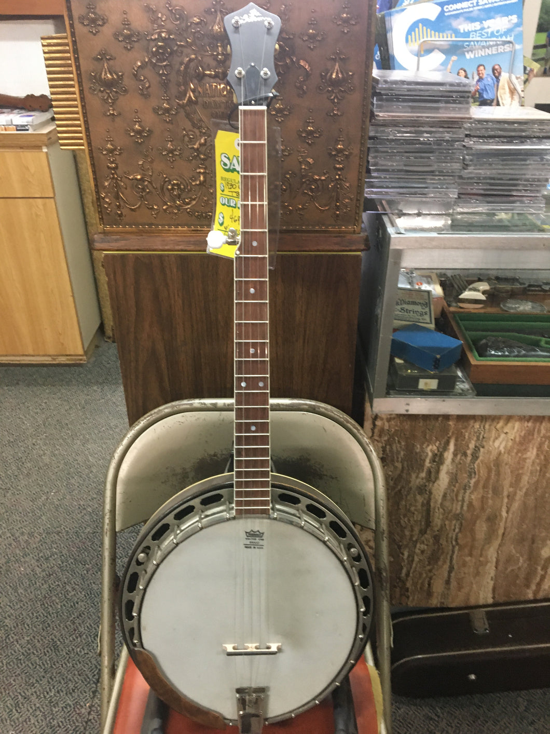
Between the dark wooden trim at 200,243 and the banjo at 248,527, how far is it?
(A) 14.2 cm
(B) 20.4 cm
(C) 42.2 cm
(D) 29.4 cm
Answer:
C
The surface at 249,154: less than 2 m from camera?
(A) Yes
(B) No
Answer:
A
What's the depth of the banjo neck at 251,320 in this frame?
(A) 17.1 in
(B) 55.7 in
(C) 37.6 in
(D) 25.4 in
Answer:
C
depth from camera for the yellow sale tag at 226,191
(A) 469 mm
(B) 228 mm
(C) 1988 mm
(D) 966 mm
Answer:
D
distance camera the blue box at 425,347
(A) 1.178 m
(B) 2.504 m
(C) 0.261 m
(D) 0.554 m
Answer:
A
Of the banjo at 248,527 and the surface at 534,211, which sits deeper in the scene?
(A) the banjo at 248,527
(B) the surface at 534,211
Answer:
B
